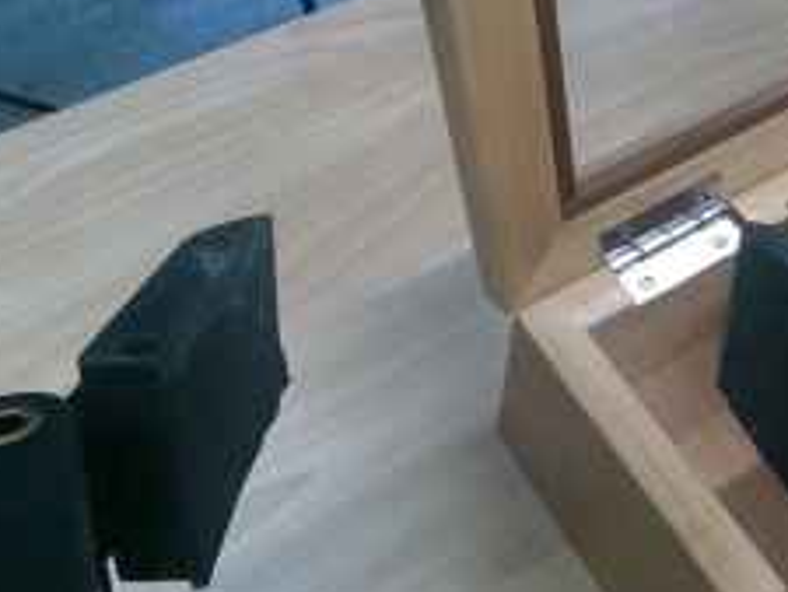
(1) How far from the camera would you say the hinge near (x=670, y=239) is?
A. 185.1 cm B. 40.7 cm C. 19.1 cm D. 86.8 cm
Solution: C
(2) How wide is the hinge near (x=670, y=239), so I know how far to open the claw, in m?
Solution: 0.018 m
